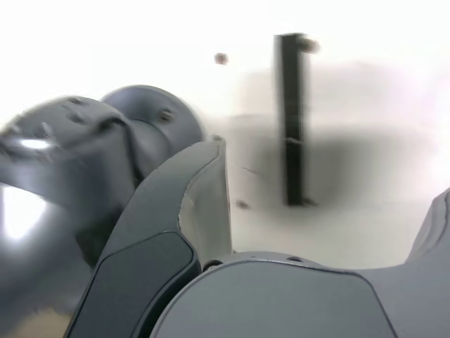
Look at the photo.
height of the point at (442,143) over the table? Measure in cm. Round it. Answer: 0 centimeters.
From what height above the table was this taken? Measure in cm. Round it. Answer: 22 centimeters.
